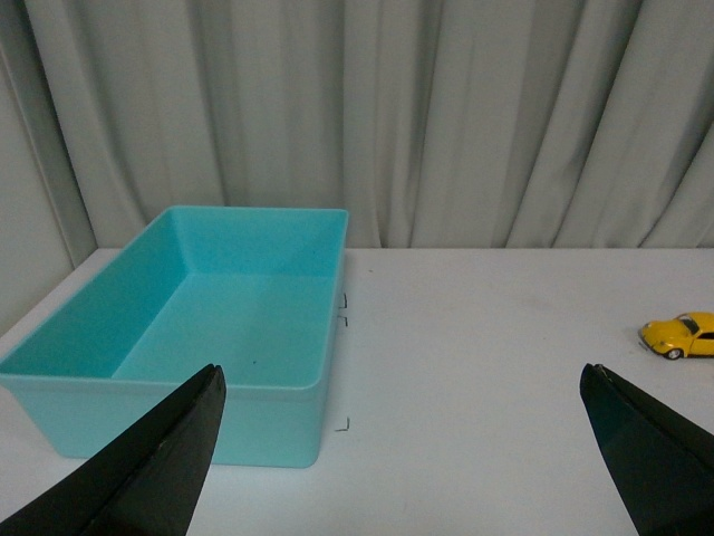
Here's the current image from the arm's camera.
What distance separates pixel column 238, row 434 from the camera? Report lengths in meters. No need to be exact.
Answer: approx. 0.34 meters
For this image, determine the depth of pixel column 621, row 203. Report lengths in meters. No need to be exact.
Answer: approx. 0.63 meters
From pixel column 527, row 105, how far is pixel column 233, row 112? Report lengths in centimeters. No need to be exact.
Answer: approx. 37 centimeters
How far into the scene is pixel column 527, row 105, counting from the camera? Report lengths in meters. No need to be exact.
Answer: approx. 0.56 meters
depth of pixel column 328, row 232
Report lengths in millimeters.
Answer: approx. 561 millimeters
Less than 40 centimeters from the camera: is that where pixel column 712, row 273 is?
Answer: no
